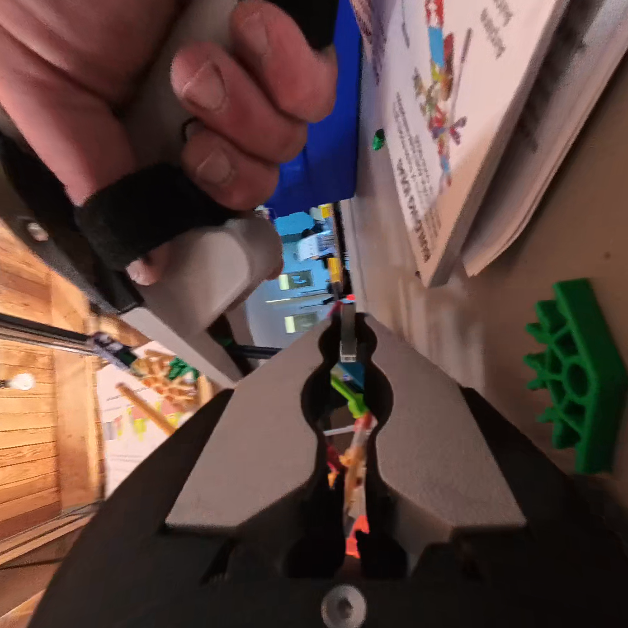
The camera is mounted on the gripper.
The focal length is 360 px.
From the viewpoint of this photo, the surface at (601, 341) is 5.9 cm away.
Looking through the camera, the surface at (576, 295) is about 6.4 cm away.
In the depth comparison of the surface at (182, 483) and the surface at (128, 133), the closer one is the surface at (182, 483).
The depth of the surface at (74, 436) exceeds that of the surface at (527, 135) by 328.2 cm.
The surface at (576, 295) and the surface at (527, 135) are 3.5 cm apart.
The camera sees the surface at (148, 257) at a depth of 13.9 cm.
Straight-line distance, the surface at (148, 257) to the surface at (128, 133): 4.3 cm.
